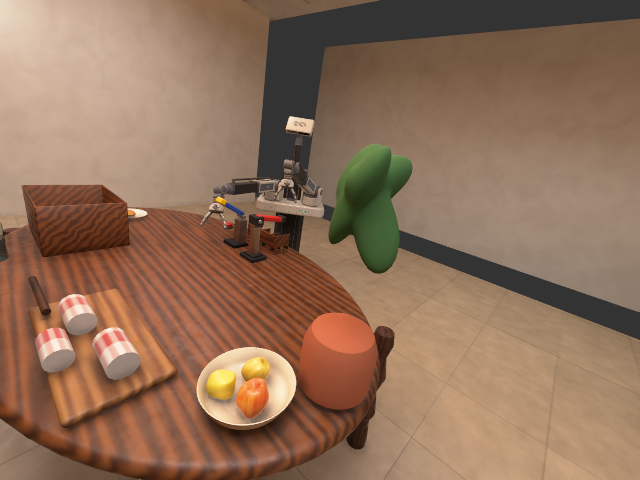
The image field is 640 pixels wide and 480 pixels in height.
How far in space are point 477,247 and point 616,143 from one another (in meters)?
2.286

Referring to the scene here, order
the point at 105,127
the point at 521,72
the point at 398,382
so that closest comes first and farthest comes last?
1. the point at 398,382
2. the point at 105,127
3. the point at 521,72

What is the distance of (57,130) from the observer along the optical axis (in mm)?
3837

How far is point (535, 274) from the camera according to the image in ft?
15.552

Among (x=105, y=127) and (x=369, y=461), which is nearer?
(x=369, y=461)

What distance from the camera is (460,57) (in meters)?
4.988

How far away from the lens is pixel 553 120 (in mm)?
4313

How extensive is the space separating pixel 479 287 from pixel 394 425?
9.328 ft

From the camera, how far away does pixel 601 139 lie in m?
4.012

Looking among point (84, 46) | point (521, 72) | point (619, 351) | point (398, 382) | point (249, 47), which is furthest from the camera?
point (249, 47)

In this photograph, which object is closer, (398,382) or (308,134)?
(398,382)

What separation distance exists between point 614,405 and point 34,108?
21.927 feet

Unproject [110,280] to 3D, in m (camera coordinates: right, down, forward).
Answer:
(-0.971, 0.188, 1.338)

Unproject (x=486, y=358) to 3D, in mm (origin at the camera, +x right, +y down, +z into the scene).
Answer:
(1453, 1034, 2519)

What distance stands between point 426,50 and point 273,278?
571.4cm

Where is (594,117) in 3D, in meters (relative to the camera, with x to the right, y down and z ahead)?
(3.829, -1.709, 4.025)

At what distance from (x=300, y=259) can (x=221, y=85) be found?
4716mm

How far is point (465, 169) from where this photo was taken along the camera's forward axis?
519.5cm

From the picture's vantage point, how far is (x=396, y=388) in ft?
6.696

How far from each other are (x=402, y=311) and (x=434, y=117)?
4067 mm

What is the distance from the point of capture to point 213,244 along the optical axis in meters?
1.916

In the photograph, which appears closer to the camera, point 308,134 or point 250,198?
point 308,134

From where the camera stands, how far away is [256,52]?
5497 mm
